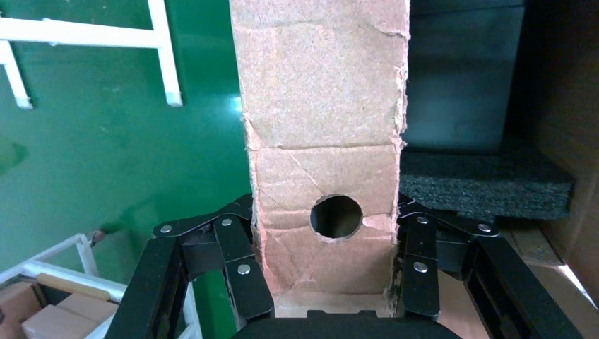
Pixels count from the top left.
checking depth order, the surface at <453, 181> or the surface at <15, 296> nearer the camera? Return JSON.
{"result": "surface at <453, 181>"}
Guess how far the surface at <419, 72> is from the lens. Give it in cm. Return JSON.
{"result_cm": 38.2}
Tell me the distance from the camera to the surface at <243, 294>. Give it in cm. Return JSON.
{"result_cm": 8.5}
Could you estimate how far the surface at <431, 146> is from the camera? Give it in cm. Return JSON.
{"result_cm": 41.4}
